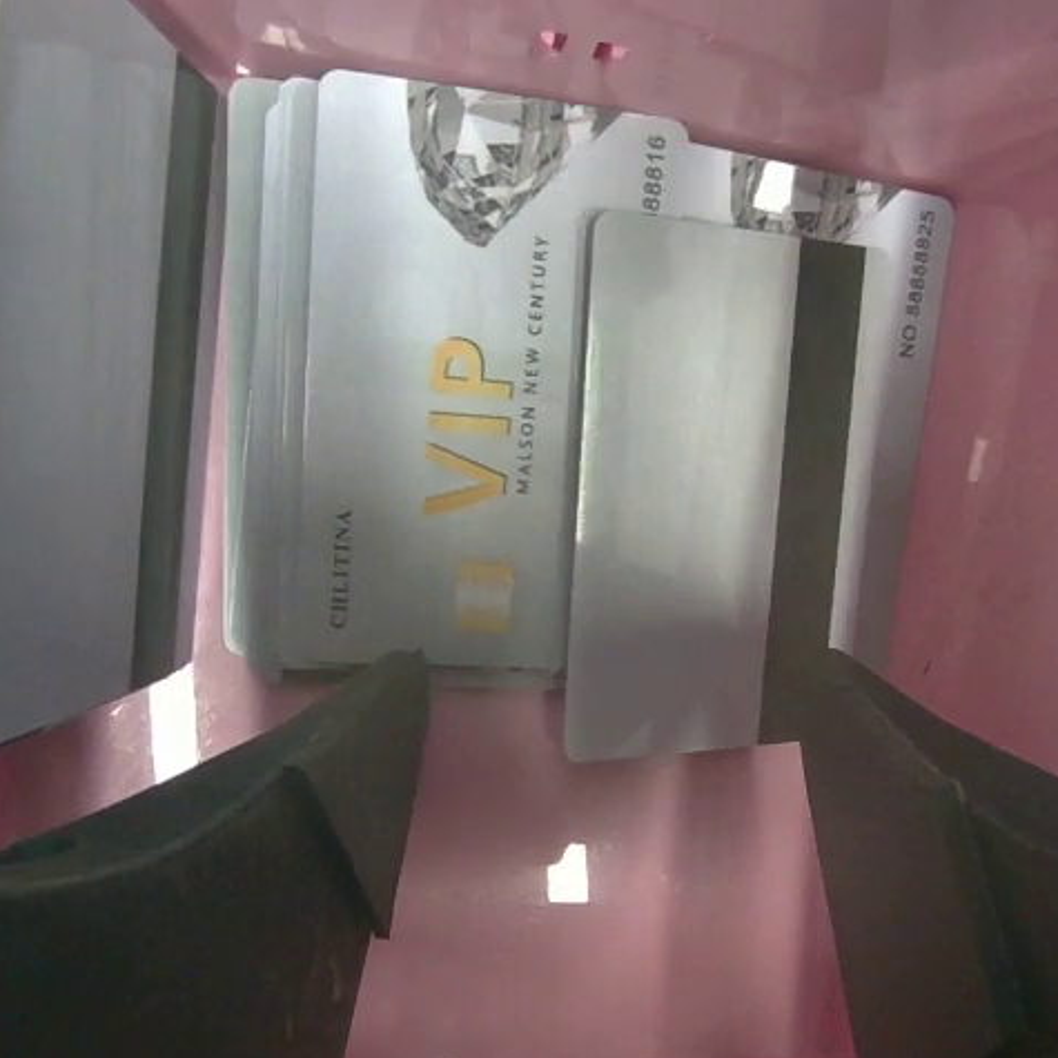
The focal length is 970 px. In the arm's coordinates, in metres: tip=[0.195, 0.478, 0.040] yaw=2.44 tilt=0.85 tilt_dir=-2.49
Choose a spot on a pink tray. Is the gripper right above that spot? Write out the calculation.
Pink tray: pixel (992, 103)
Going straight down, the gripper lands at: (565, 650)
Error right in the image ~ 0.055 m
Error up in the image ~ 0.079 m
Image right, in the arm's axes = (cos(yaw), sin(yaw)) = (cos(2.44), sin(2.44)) = (-0.764, 0.645)
Image up, in the arm's axes = (-sin(yaw), cos(yaw)) = (-0.645, -0.764)
Move = error right * image right + error up * image up = 0.055 * (-0.764, 0.645) + 0.079 * (-0.645, -0.764) = (-0.093, -0.025) m
New position = tip + move = (0.195, 0.478) + (-0.093, -0.025) = (0.102, 0.453) m
Distance to move = sqrt((-0.093)**2 + (-0.025)**2) = 0.096 m
Lined up (within 0.02 m)? 0.096 >= 0.02, so no
